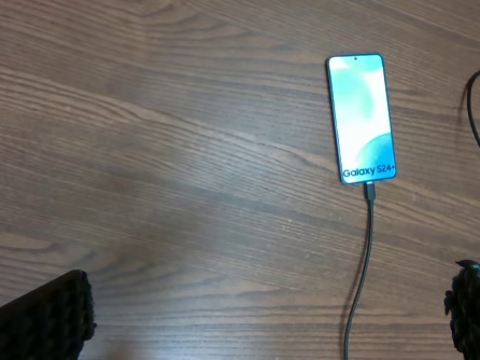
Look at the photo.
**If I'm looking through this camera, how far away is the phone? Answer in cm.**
42.9

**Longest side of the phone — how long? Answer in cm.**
15.7

